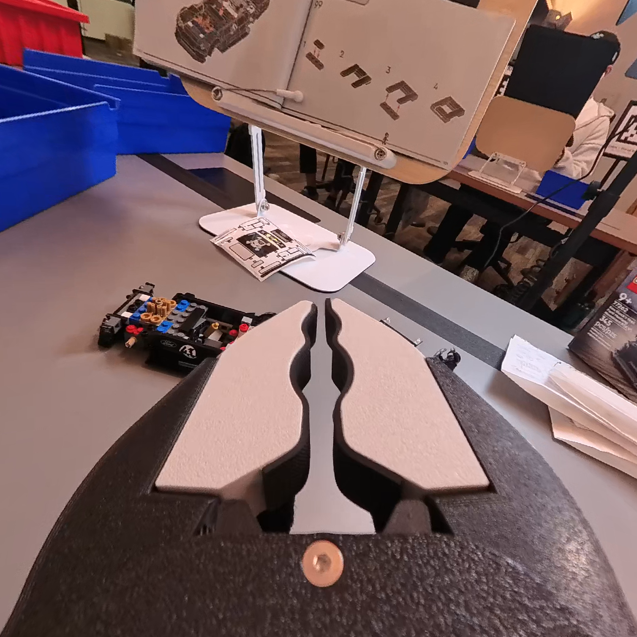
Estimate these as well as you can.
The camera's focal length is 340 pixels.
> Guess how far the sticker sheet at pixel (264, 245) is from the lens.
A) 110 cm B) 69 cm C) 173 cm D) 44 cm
D
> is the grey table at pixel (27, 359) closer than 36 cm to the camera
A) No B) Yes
B
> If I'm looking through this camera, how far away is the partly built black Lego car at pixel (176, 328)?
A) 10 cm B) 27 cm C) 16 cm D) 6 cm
B
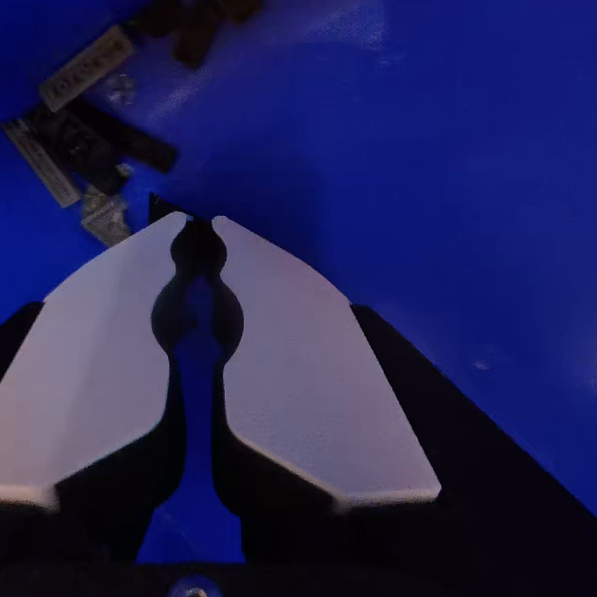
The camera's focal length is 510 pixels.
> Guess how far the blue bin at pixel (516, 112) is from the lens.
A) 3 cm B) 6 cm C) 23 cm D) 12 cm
D
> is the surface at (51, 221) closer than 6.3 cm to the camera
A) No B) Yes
A
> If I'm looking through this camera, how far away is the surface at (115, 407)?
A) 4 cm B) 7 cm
B
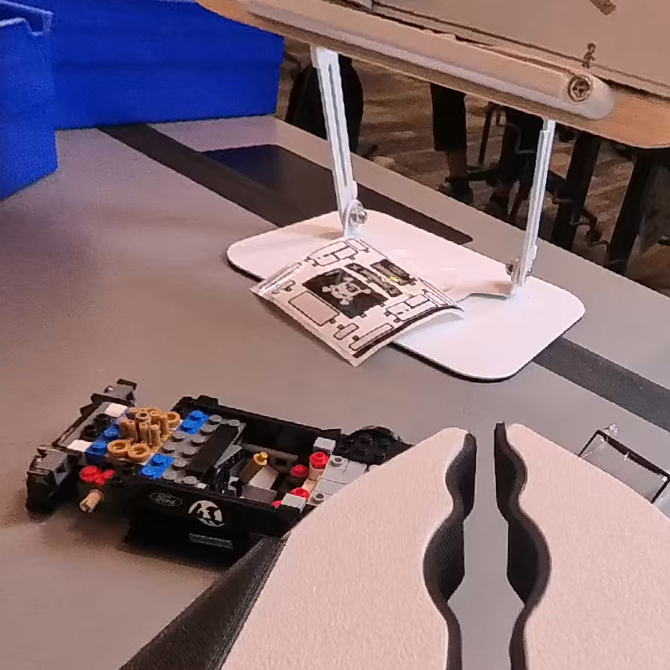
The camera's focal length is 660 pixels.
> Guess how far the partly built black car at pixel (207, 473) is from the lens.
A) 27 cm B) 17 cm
A
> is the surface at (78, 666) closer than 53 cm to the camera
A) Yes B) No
A
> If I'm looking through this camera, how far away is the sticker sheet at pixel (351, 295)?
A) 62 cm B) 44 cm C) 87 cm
B
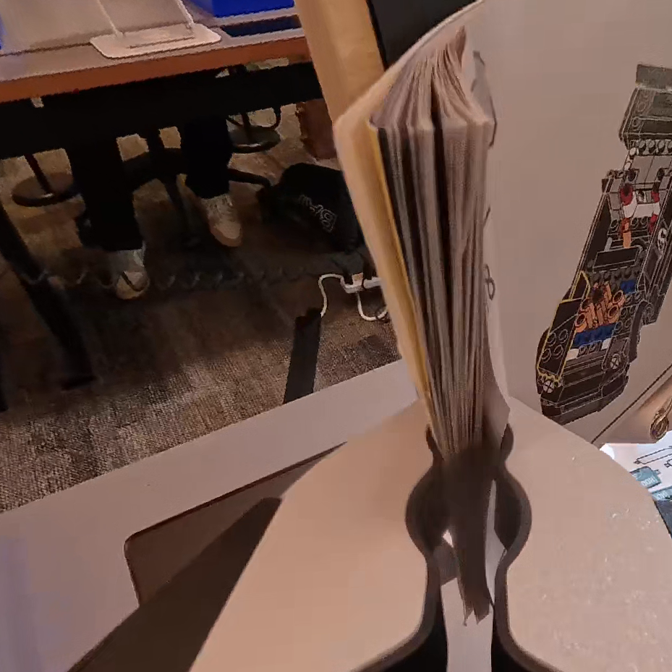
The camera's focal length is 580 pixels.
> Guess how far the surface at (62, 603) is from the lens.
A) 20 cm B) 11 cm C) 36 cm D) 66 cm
C
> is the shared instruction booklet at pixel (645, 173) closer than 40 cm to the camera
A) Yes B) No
A
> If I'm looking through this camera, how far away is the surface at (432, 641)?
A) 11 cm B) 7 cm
B
